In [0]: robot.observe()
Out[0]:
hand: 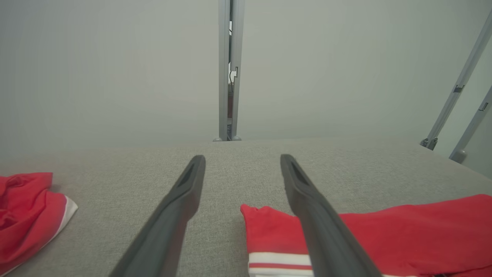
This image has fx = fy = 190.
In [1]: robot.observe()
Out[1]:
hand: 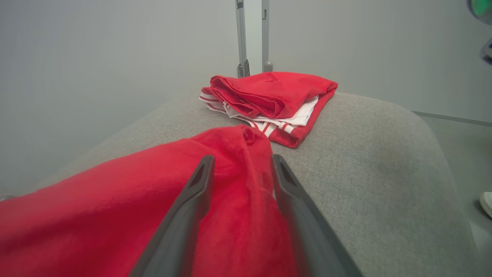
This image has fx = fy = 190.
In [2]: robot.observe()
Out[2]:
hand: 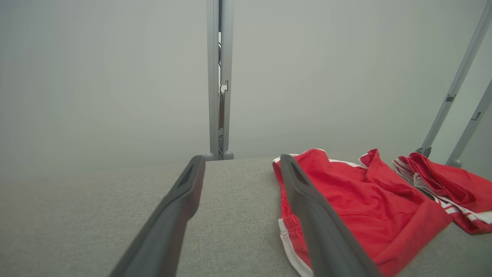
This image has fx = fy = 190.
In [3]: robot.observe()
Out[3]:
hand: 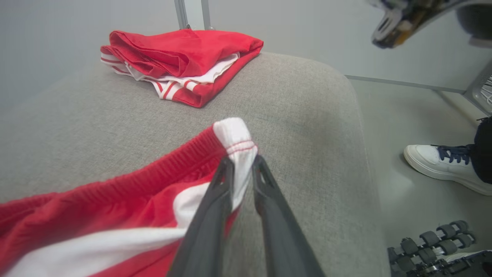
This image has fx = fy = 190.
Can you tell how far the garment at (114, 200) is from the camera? About 12.4 centimetres
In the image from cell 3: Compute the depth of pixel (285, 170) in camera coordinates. About 16.7 centimetres
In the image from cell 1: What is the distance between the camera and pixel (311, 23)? About 79.0 centimetres
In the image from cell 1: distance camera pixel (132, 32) About 50.5 centimetres
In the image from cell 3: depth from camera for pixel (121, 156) About 16.9 centimetres
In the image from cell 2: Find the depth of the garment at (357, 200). About 28.3 centimetres
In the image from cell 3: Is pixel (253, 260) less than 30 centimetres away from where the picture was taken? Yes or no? Yes
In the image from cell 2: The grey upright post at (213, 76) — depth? About 57.8 centimetres
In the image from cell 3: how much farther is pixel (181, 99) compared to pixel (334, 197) About 7.6 centimetres
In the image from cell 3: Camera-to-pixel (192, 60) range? About 22.9 centimetres
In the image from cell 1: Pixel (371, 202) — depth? About 17.6 centimetres
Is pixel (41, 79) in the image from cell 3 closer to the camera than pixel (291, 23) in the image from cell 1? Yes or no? Yes
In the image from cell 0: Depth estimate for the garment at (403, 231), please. About 20.1 centimetres
